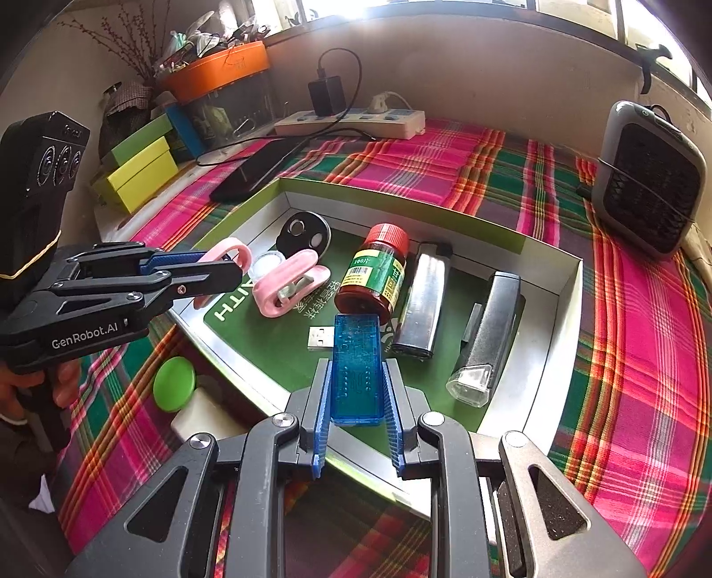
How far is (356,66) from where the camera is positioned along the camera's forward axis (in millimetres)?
355

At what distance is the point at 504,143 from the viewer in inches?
11.47

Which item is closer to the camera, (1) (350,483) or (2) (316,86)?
(1) (350,483)

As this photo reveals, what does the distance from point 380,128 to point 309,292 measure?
28.2 cm

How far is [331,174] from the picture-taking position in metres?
0.28

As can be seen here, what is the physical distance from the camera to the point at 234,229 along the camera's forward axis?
0.670 feet

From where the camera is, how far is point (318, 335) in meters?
0.14

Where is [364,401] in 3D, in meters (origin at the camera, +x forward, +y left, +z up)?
(0.110, -0.005, -0.044)

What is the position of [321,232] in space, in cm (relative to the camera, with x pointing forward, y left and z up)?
(18.0, 2.2, 4.5)

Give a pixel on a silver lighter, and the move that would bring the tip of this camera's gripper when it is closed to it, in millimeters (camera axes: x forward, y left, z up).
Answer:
[423,303], offset (16, -37, 34)

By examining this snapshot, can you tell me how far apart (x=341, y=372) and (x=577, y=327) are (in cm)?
11.2

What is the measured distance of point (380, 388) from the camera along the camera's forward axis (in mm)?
112

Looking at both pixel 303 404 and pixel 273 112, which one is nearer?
pixel 303 404

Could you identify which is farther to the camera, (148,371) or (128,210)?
(128,210)

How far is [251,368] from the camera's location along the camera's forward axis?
0.15 meters

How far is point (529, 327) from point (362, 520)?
13.5 centimetres

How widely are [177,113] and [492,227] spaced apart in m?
0.63

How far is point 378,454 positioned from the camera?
11.2 cm

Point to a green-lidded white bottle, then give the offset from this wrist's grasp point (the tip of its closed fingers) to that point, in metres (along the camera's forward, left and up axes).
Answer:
(176, 385), offset (-0.010, 0.096, -0.010)

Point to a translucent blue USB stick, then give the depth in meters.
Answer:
[358,378], 0.116 meters
